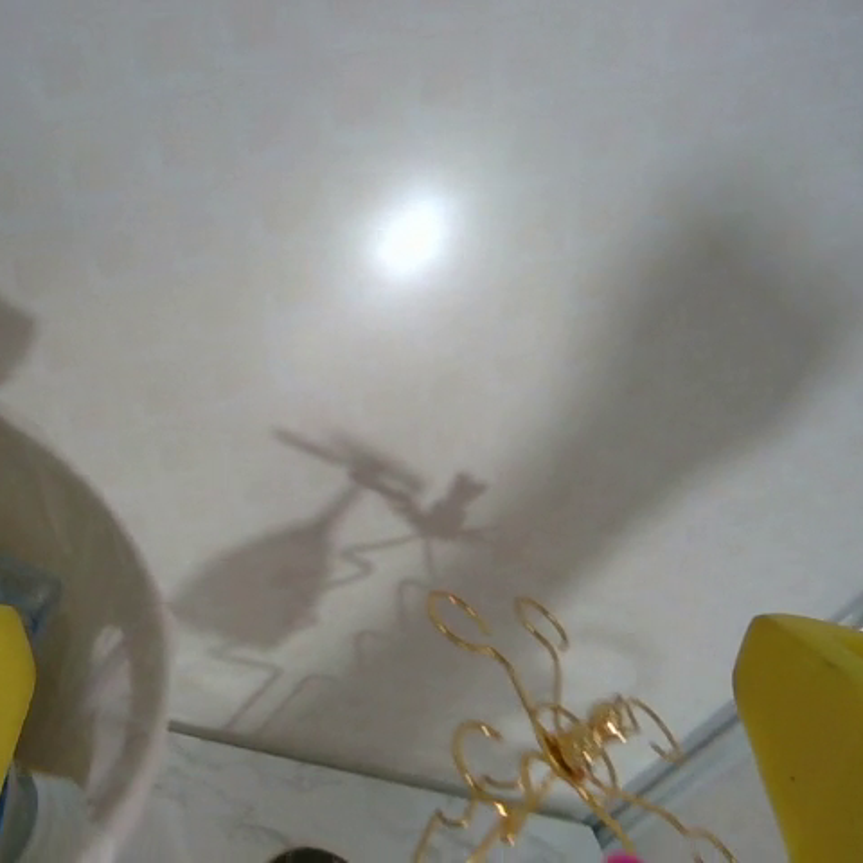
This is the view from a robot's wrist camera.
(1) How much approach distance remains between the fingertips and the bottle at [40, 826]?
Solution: ~5.9 cm
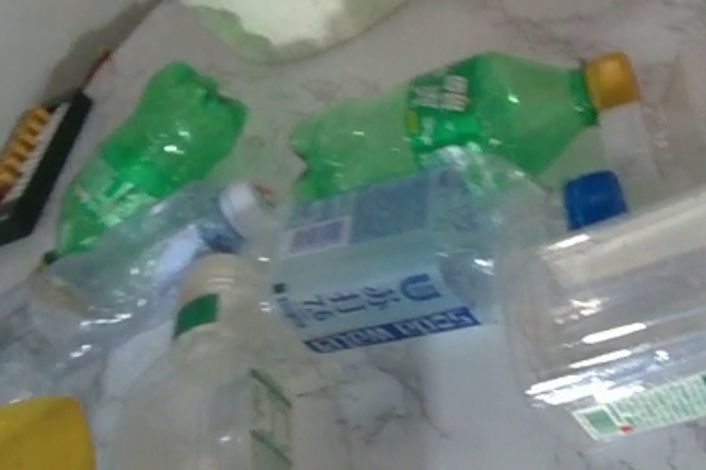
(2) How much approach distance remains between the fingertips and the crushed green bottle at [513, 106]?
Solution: ~21.5 cm
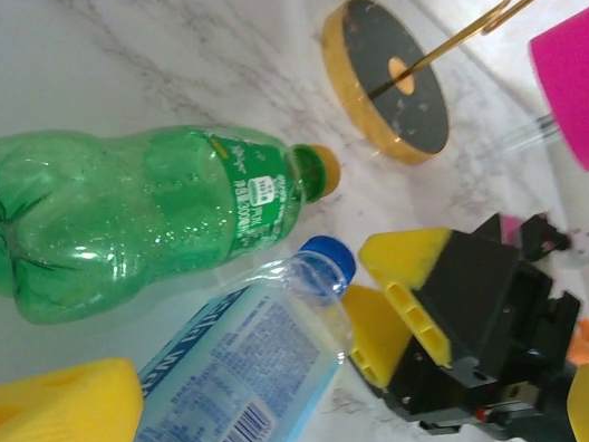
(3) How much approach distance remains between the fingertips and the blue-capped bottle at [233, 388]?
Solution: ~3.4 cm
